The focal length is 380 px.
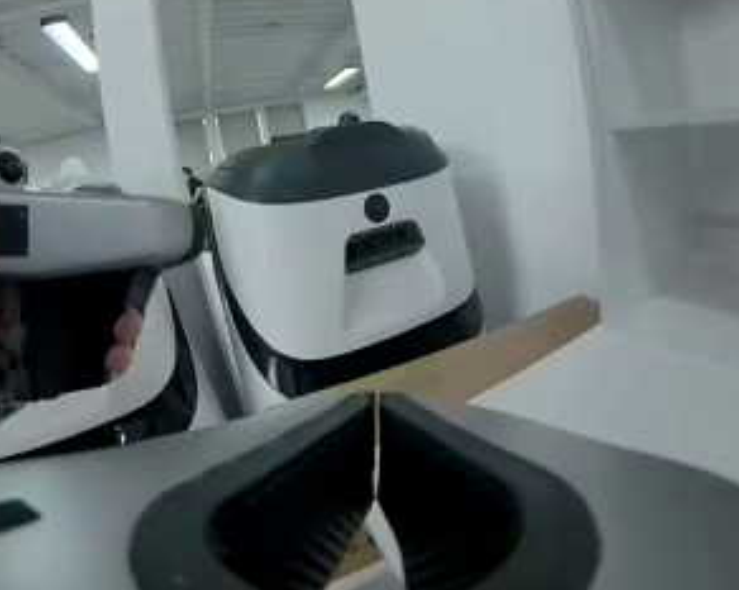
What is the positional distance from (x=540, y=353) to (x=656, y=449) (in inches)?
11.94

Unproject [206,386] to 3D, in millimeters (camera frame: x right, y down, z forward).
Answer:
(-345, 204, 807)

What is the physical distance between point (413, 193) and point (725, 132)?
1.727ft

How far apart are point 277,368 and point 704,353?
2.143 feet

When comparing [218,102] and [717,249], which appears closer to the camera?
[717,249]

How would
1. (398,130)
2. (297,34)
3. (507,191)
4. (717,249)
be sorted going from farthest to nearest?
(297,34) > (507,191) > (398,130) > (717,249)

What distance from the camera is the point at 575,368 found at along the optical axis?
389mm

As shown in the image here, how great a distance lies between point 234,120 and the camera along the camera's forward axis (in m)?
4.928

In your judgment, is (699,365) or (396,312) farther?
(396,312)

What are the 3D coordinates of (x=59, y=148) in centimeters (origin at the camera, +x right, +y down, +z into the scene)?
(-440.7, -179.6, 426.0)

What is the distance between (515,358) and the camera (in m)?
0.569

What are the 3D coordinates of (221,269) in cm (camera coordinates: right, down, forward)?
(-31.3, -4.5, 78.7)

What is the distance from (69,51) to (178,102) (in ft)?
8.570

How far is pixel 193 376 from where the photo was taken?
29.74 inches

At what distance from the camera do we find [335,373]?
2.357 feet

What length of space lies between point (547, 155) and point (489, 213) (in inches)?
10.44

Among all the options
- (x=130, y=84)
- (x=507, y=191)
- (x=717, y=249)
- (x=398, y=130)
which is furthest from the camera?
(x=130, y=84)

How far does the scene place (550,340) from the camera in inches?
23.17

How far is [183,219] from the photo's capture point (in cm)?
13.4

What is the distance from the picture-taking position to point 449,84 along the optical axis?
88.7cm

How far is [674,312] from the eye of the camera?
409mm

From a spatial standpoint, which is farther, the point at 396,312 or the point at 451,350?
the point at 396,312

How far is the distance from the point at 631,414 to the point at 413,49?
1071 millimetres
